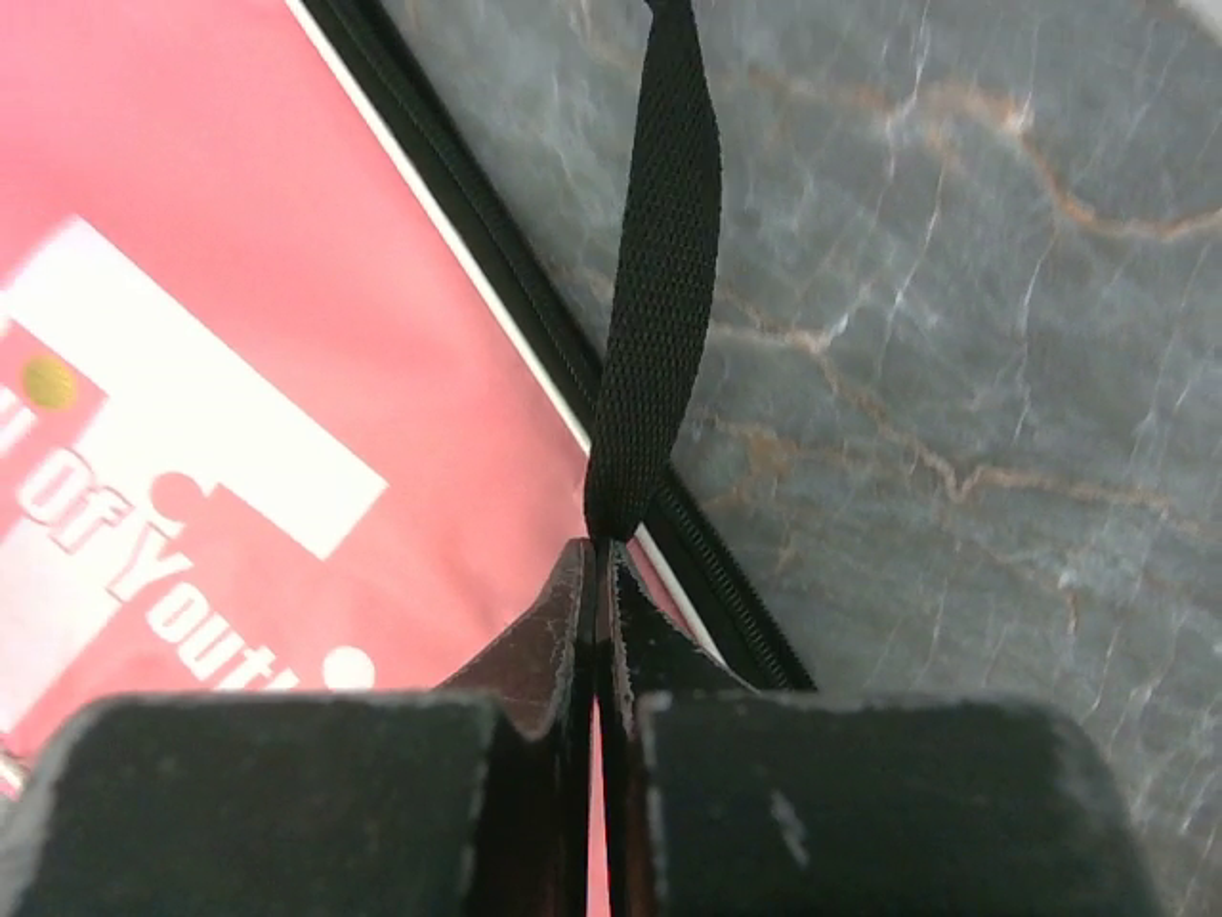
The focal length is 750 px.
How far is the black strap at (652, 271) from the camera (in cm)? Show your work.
True size ~ 1.9 cm
Edge pixels: (619, 267), (712, 279)
Size in the image = sqrt((712 - 619)**2 + (279 - 267)**2) = 94 px
Distance from the camera = focal length * true size / size in the image = 750 * 1.9 / 94 = 15.2 cm
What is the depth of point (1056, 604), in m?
0.177
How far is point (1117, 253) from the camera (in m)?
0.169
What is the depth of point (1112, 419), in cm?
17.3
